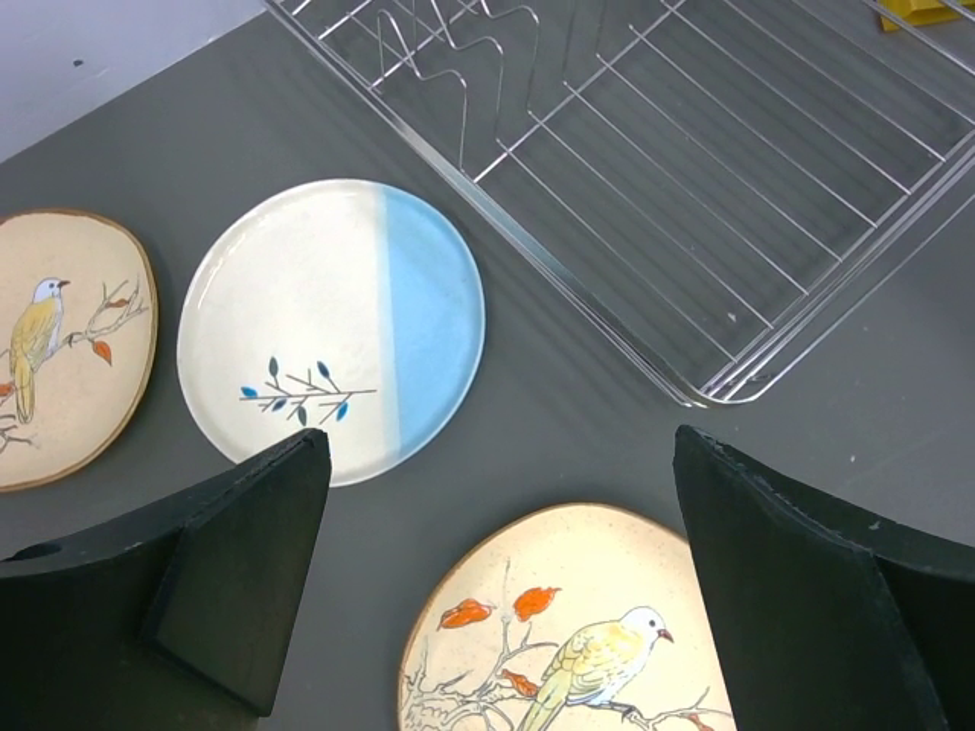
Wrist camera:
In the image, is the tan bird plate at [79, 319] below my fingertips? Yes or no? no
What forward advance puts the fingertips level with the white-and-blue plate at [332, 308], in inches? 7.9 in
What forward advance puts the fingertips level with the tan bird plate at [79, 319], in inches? 8.1 in
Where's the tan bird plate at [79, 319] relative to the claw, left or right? left
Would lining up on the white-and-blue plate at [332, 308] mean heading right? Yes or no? no
